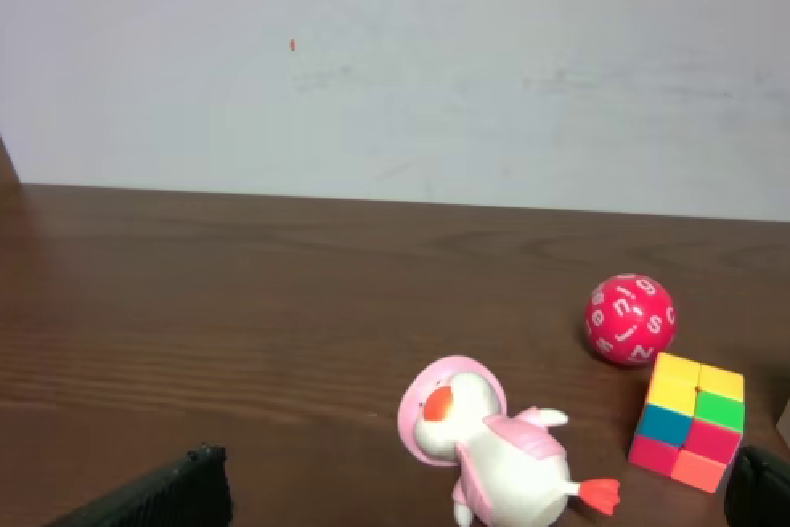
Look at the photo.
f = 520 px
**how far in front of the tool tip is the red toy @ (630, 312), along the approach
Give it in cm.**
23.3

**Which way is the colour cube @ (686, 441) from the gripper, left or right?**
right

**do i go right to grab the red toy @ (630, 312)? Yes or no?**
Yes

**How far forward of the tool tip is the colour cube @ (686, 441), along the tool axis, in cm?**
14.4

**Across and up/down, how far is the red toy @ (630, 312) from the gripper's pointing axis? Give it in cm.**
10.5 right / 9.3 down

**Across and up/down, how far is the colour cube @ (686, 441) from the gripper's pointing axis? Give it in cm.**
11.5 right / 12.2 down

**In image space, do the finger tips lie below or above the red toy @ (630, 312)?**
Below

